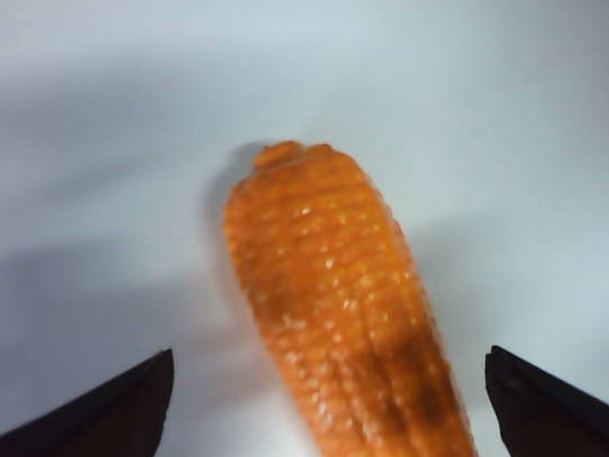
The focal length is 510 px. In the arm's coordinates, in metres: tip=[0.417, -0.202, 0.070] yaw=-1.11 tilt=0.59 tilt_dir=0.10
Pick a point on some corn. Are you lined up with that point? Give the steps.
Corn: pixel (347, 352)
Where the gripper would land: (331, 365)
Gap right in the picture ≈ 0.003 m
Gap up in the picture ≈ 0.003 m
Picture right, in the arm's axes = (cos(yaw), sin(yaw)) = (cos(-1.11), sin(-1.11)) = (0.445, -0.896)
Picture up, in the arm's axes = (-sin(yaw), cos(yaw)) = (0.896, 0.445)
Move = gap right × picture right + gap up × picture up = 0.003 × (0.445, -0.896) + 0.003 × (0.896, 0.445) = (0.004, -0.001) m
Target = tip + move = (0.417, -0.202) + (0.004, -0.001) = (0.421, -0.203) m
Length of the move = √(0.004² + (-0.001)²) = 0.004 m
Lined up (within 0.02 m)? 0.004 < 0.02, so yes
